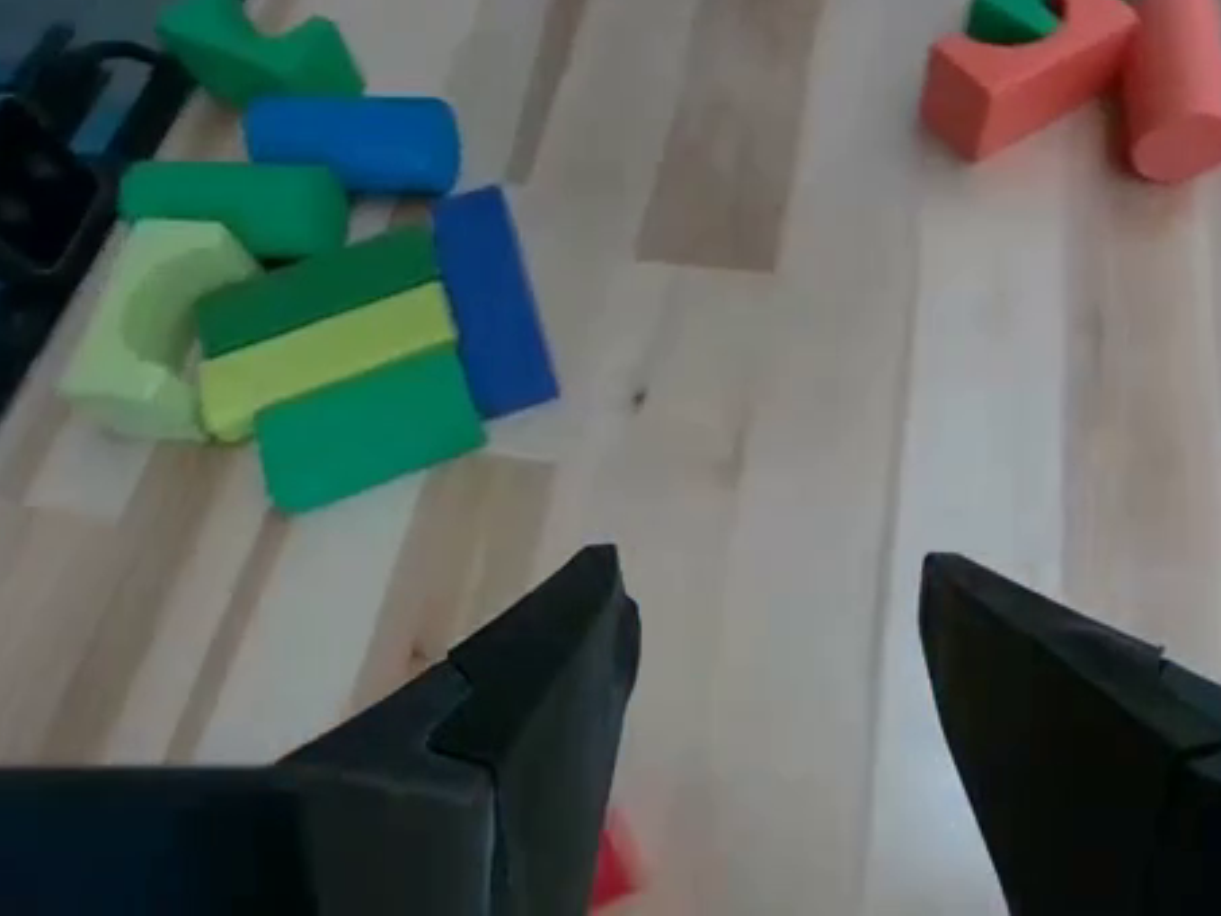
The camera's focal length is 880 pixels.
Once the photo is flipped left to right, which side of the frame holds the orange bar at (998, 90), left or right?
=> Left
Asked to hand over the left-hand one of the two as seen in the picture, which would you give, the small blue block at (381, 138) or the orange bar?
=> The small blue block
